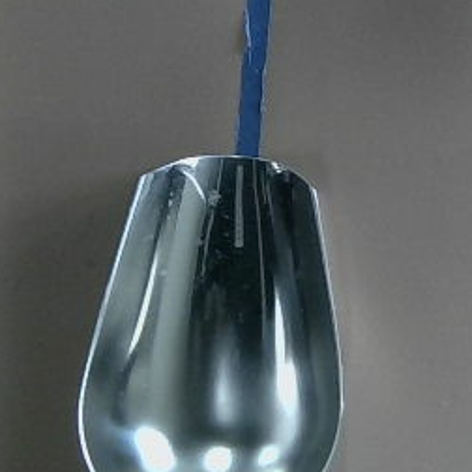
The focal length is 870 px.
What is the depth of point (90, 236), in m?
0.36
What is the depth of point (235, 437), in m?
0.33
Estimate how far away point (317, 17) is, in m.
0.36
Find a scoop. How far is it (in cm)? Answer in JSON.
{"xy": [208, 407], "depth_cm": 33.2}
